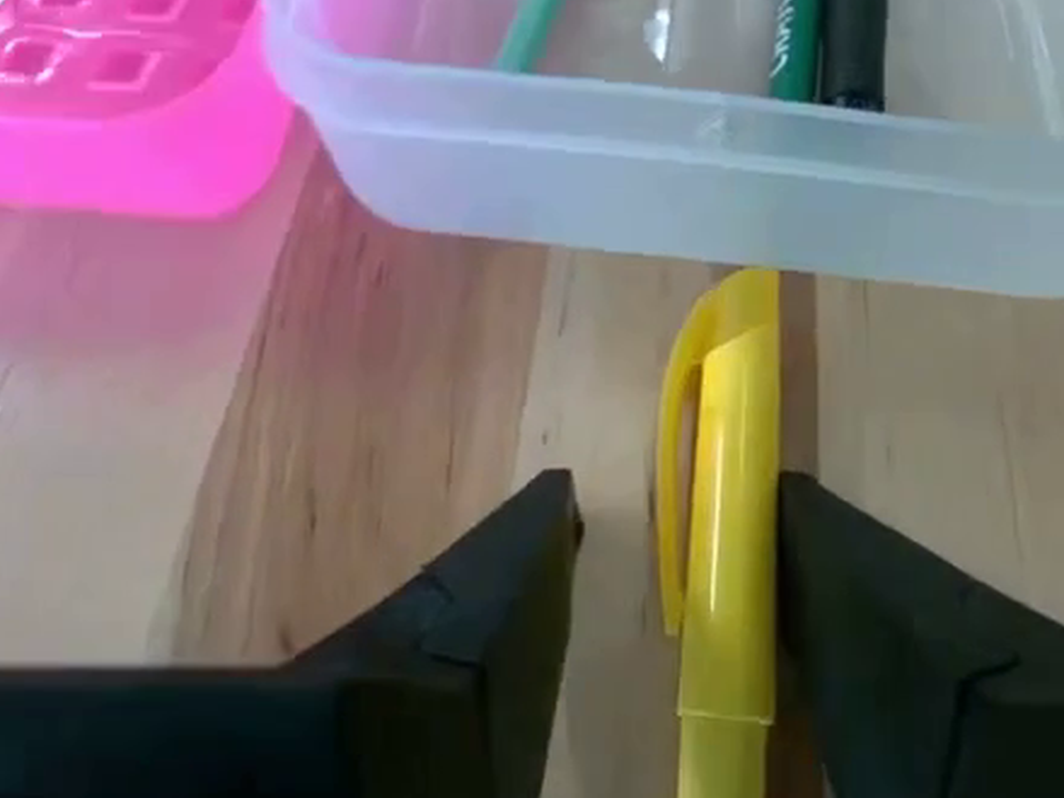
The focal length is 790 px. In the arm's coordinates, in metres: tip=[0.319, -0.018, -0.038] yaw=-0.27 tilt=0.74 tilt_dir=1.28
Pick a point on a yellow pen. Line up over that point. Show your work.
Yellow pen: pixel (726, 545)
Spot straight below the gripper: (682, 520)
Gap right in the image ~ 0.002 m
Gap up in the image ~ -0.008 m
Image right, in the arm's axes = (cos(yaw), sin(yaw)) = (cos(-0.27), sin(-0.27)) = (0.964, -0.267)
Image up, in the arm's axes = (-sin(yaw), cos(yaw)) = (0.267, 0.964)
Move = gap right * image right + gap up * image up = 0.002 * (0.964, -0.267) + (-0.008) * (0.267, 0.964) = (0.000, -0.008) m
Target = tip + move = (0.319, -0.018) + (0.000, -0.008) = (0.319, -0.026) m
Distance to move = sqrt(0.000**2 + (-0.008)**2) = 0.008 m
Lined up to begin with (within 0.02 m)? 0.008 < 0.02, so yes
